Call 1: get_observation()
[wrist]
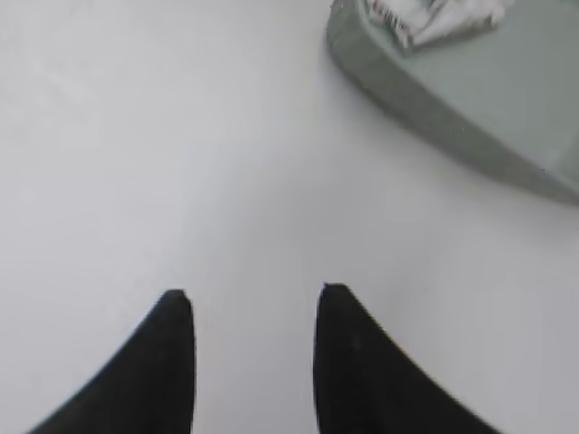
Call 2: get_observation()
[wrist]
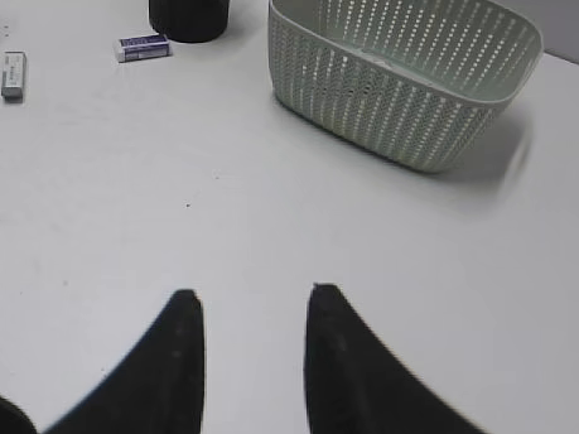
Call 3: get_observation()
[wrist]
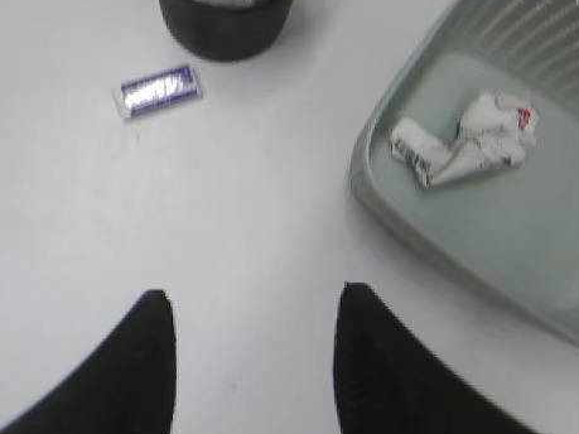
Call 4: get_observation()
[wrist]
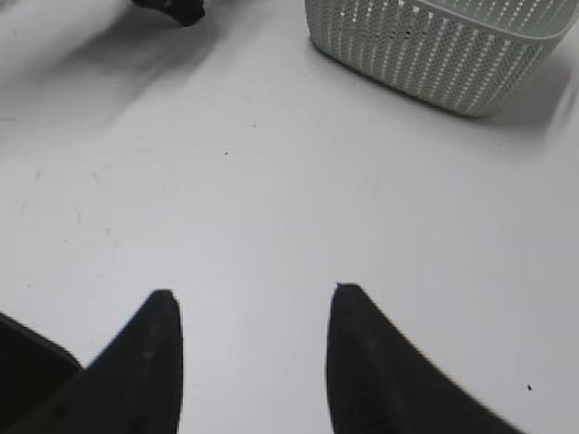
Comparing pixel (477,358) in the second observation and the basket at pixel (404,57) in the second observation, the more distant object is the basket at pixel (404,57) in the second observation.
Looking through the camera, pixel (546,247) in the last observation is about 17 in away.
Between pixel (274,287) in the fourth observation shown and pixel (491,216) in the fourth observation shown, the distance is 6 in.
